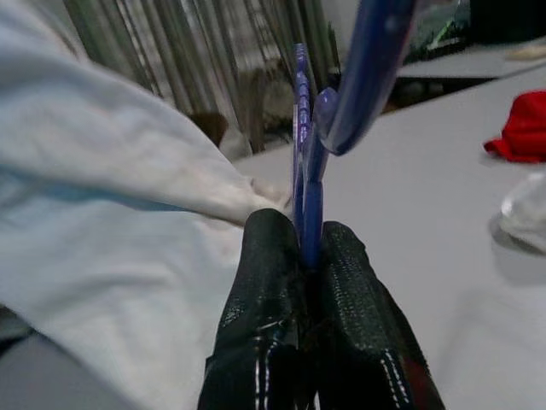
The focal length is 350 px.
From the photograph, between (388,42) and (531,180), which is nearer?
(388,42)

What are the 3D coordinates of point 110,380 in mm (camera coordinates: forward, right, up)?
(208, -100, -107)

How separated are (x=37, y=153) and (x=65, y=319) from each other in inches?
4.43

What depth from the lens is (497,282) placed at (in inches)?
8.97

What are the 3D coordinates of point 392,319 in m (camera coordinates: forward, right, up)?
(0.061, 0.021, -0.021)

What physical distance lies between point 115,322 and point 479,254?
0.267m

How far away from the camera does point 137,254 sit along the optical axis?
0.814 feet

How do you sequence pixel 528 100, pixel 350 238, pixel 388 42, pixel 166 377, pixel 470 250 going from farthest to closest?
pixel 528 100 → pixel 470 250 → pixel 166 377 → pixel 350 238 → pixel 388 42

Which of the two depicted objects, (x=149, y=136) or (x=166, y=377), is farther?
(x=149, y=136)

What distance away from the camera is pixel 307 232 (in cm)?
7.6

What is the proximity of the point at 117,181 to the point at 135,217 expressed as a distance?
0.096ft

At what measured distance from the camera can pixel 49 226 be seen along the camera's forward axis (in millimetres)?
226

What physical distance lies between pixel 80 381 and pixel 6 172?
0.457ft

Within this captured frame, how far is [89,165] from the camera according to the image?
23.0 centimetres

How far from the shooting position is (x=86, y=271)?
0.762ft

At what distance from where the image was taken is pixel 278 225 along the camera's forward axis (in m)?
0.083

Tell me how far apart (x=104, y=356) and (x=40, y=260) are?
0.244 feet

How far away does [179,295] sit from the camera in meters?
0.253

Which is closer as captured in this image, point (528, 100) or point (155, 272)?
point (155, 272)

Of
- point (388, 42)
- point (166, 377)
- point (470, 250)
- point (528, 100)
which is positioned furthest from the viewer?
point (528, 100)

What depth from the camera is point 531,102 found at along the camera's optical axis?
0.381 metres

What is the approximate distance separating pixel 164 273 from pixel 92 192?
77 millimetres

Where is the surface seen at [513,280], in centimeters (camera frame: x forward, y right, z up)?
(22.6, 15.7, -5.0)
